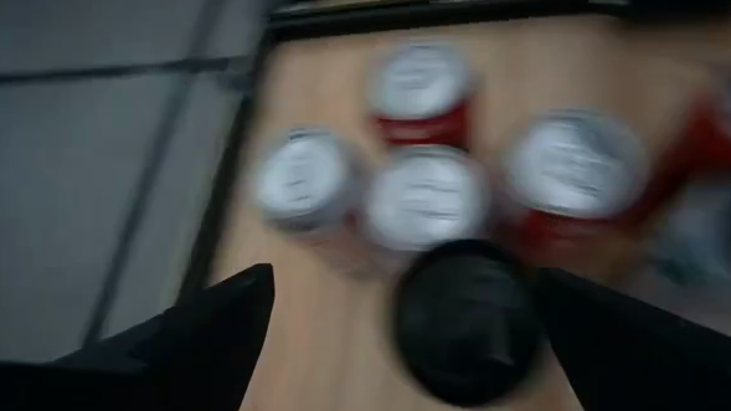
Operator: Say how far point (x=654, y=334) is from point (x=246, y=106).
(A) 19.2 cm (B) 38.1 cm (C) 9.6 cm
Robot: B
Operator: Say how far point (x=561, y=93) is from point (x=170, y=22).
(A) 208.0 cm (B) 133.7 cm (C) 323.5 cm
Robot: A
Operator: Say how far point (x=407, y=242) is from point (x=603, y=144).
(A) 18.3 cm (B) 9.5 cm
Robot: B
